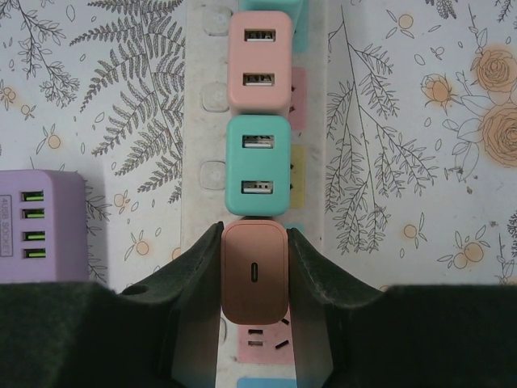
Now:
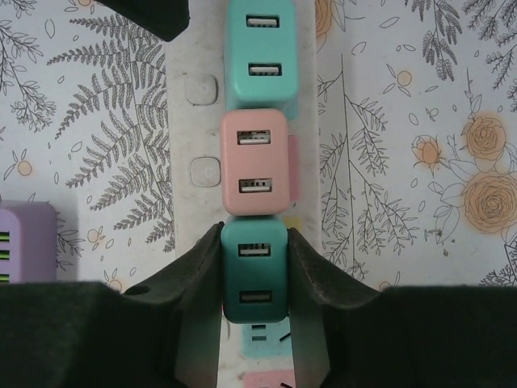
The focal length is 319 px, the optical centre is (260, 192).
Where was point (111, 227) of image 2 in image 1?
[136, 190]
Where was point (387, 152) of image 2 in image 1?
[396, 94]
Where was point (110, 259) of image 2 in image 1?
[136, 221]
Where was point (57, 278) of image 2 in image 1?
[88, 244]
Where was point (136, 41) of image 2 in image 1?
[148, 15]
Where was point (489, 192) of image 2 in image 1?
[507, 125]
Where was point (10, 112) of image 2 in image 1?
[39, 92]
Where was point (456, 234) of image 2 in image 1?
[478, 170]
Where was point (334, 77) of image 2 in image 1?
[336, 27]
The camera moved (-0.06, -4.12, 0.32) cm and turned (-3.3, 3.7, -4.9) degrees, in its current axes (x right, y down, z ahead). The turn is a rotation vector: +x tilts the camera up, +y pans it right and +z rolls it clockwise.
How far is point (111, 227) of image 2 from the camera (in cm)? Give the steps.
Match in image 1: (136, 190)
Lens distortion: small
With the camera's turn undone = (136, 190) rotated by (3.3, -3.7, 4.9) degrees = (113, 159)
Parallax in y = 159 − 227 = -68 px
Pixels from centre = 159 − 192 = -33 px
Depth = (focal length × move down − pixels from centre × move ahead) ÷ parallax = (319 × (-4.12) − (-33) × 0.32) ÷ (-68) = (-1314.28 − (-10.56)) ÷ (-68) = -1303.72 ÷ (-68) = 19.2 cm
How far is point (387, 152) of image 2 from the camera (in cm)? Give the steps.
Match in image 1: (396, 94)
Lens distortion: small
With the camera's turn undone = (396, 94) rotated by (3.3, -3.7, 4.9) degrees = (383, 87)
Parallax in y = 87 − 152 = -65 px
Pixels from centre = 87 − 192 = -105 px
Depth = (focal length × move down − pixels from centre × move ahead) ÷ parallax = (319 × (-4.12) − (-105) × 0.32) ÷ (-65) = (-1314.28 − (-33.6)) ÷ (-65) = -1280.68 ÷ (-65) = 19.7 cm
